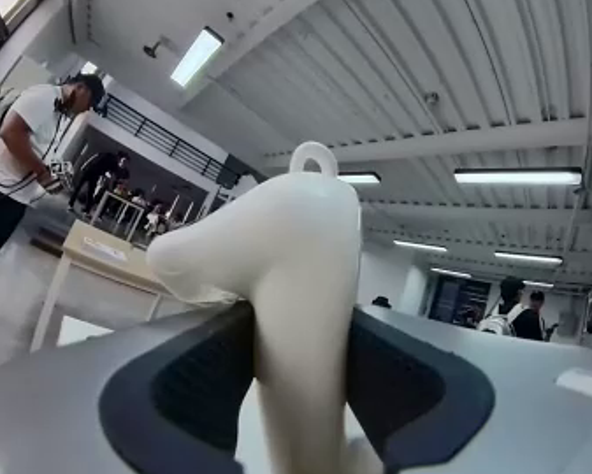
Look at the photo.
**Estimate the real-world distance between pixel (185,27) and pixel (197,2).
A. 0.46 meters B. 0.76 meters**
A. 0.46 meters

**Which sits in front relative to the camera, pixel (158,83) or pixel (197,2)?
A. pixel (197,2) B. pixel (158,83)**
A. pixel (197,2)

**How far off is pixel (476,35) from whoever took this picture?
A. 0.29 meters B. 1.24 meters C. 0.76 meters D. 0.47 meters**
B. 1.24 meters

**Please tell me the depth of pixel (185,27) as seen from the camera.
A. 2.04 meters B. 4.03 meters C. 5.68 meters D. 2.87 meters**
A. 2.04 meters

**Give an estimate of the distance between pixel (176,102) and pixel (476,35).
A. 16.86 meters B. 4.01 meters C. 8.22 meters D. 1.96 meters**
B. 4.01 meters

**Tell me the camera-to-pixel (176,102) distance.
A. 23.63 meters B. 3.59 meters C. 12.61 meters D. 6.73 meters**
B. 3.59 meters

